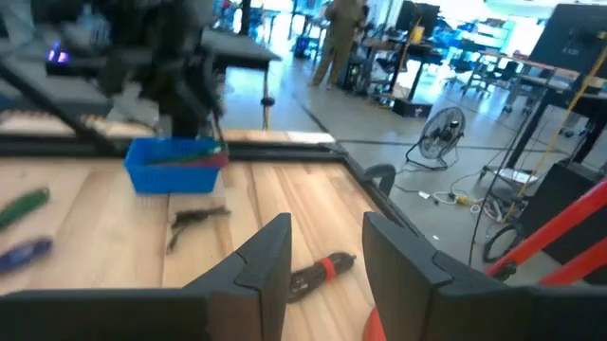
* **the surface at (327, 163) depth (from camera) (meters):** 0.75
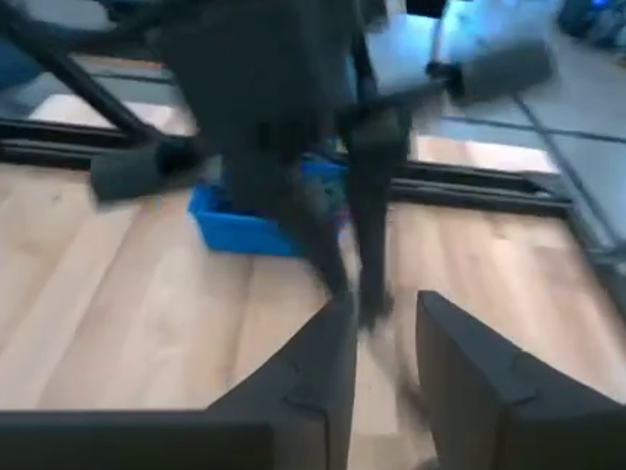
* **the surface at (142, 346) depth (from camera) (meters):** 0.41
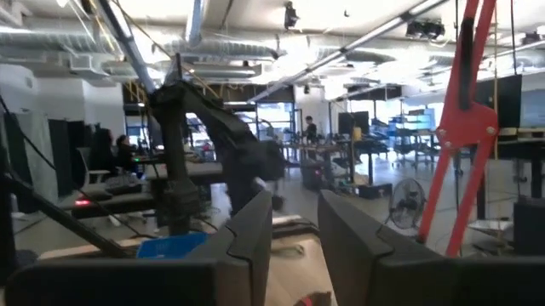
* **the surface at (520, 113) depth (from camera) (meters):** 2.11
